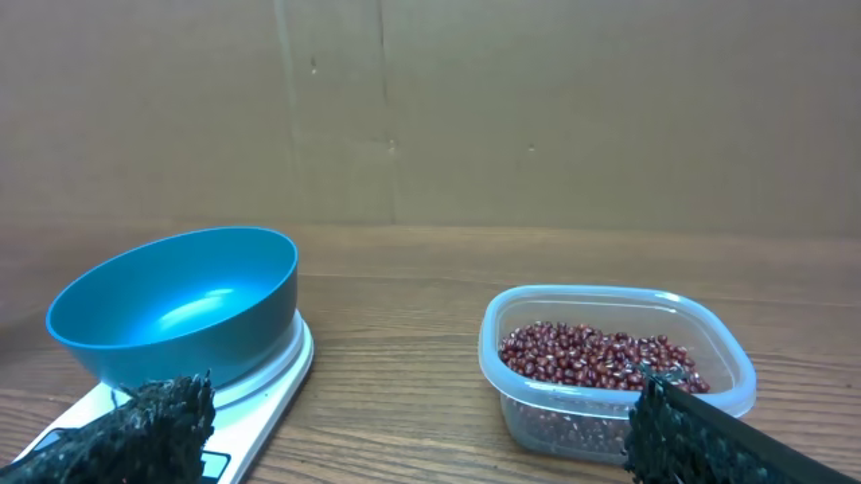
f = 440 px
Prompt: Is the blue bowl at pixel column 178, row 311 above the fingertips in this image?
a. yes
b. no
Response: a

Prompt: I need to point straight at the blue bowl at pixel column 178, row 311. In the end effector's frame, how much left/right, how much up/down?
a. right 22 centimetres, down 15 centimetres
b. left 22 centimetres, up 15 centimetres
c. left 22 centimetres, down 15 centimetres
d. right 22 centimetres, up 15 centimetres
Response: c

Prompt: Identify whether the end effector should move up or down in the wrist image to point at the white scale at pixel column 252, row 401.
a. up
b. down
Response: b

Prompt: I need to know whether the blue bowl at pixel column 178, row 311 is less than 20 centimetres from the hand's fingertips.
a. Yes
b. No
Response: b

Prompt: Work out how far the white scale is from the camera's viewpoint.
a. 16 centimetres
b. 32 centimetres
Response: b

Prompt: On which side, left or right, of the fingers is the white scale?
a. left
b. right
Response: a

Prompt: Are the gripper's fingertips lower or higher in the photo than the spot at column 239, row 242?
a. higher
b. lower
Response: b

